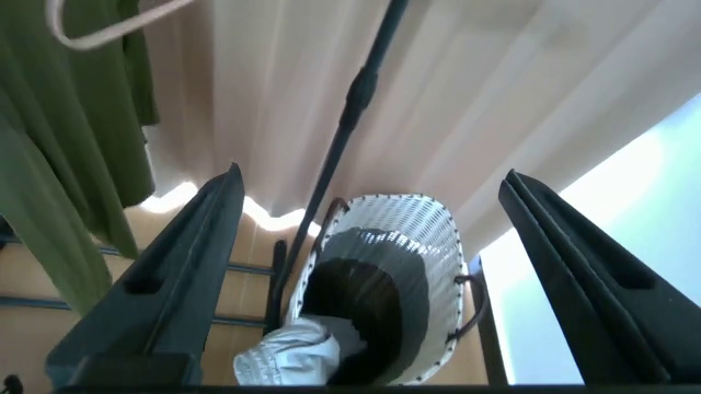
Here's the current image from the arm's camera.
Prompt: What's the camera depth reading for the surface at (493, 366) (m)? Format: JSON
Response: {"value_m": 1.141}

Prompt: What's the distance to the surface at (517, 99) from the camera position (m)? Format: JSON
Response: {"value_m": 0.818}

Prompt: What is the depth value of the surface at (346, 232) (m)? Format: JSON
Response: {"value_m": 0.921}

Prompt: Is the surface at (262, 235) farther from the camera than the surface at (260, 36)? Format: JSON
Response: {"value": true}

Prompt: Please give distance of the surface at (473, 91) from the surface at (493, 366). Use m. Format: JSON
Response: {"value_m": 0.876}

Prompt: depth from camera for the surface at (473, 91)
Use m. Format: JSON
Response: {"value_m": 0.802}

